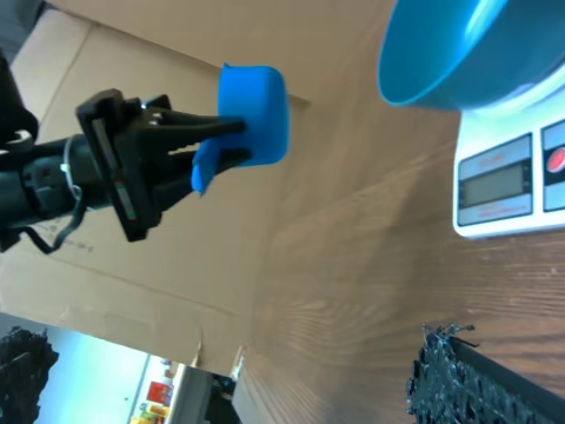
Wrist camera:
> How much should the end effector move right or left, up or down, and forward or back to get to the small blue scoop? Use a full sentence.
In the tool frame, the small blue scoop is offset from the fingertips by 1.2 cm right, 2.9 cm up and 21.8 cm forward.
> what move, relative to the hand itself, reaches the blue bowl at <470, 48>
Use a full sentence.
Measured from the fingertips in the gripper frame, the blue bowl at <470, 48> lies 12.3 cm right, 6.6 cm up and 14.7 cm forward.
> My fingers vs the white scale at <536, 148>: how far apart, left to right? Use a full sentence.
The side-to-side move that centers the gripper on the white scale is 19.2 cm right.
